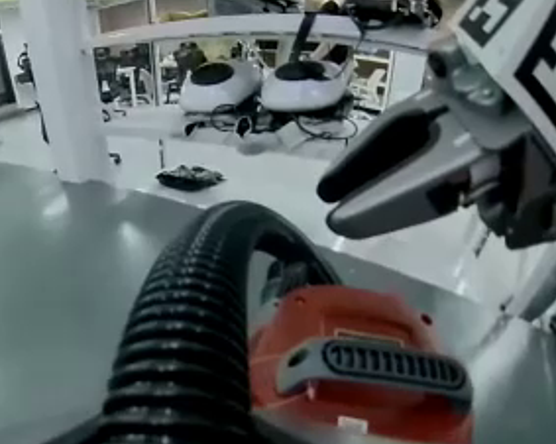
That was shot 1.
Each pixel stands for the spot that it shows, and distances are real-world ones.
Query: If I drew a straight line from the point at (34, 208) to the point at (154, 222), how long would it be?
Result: 67.2 centimeters
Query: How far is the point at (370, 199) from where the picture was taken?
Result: 18.7 centimeters
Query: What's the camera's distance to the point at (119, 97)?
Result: 428.5 centimeters
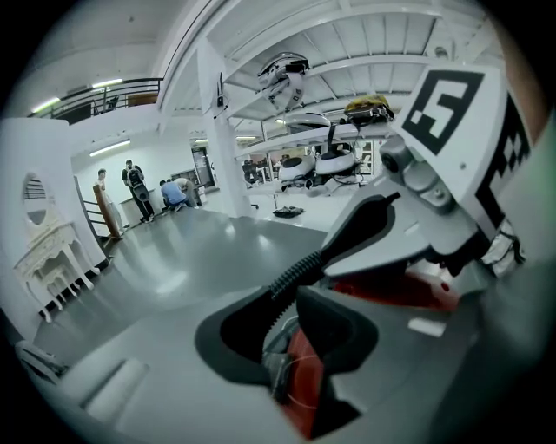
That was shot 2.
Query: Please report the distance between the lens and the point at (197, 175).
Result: 421.6 centimeters
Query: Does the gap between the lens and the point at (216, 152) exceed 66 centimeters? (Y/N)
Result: Y
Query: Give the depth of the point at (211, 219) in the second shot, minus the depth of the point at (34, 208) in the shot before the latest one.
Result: 61.2 centimeters
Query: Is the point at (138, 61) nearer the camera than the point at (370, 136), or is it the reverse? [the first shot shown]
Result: The point at (370, 136)
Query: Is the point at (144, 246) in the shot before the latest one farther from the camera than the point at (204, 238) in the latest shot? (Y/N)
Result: N
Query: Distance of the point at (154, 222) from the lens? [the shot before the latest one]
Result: 111.9 centimeters
